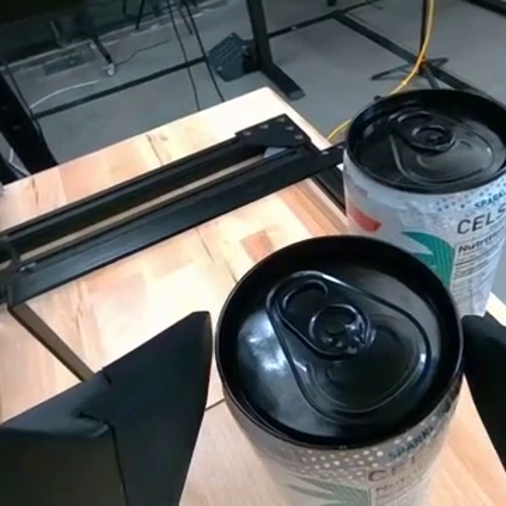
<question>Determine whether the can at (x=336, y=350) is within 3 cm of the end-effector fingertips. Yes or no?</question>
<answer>yes</answer>
